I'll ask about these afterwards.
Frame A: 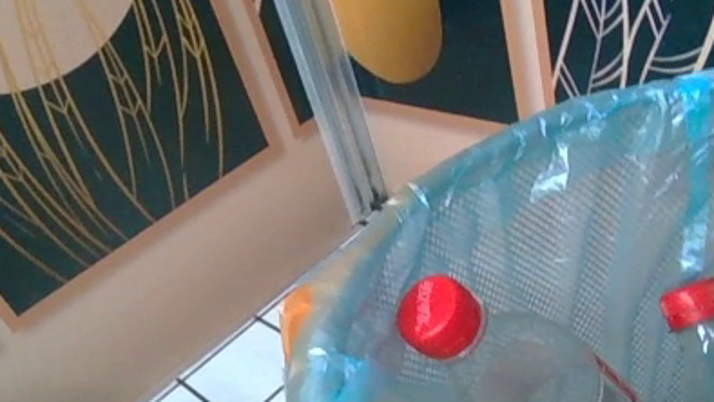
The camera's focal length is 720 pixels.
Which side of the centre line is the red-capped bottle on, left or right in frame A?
right
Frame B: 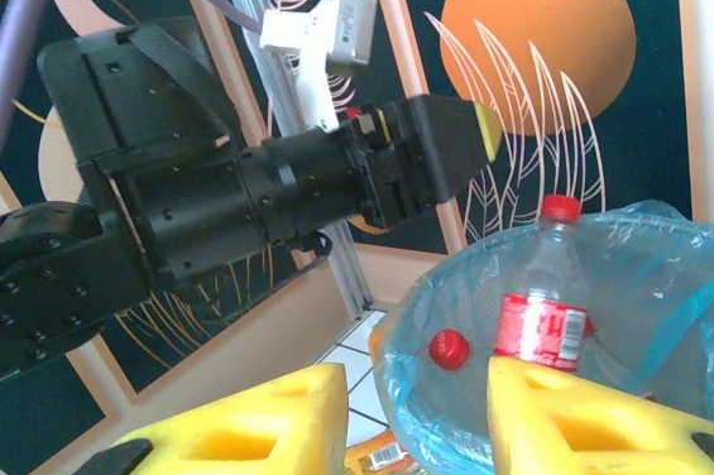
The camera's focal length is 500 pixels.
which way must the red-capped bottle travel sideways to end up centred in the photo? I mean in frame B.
left
